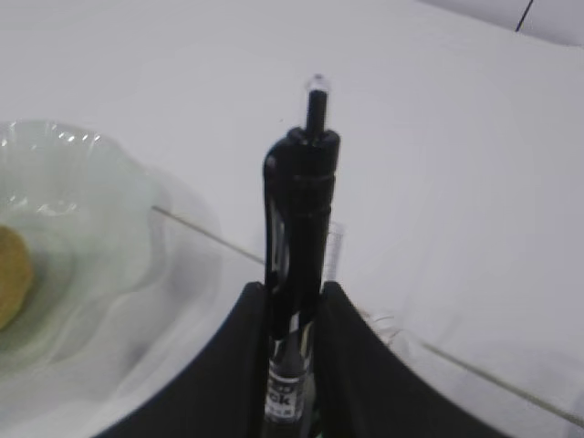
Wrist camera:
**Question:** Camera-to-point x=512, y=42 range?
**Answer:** approx. 66.4cm

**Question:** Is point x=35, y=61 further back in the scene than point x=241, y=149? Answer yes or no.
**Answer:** yes

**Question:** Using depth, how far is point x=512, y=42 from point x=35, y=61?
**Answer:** approx. 64.2cm

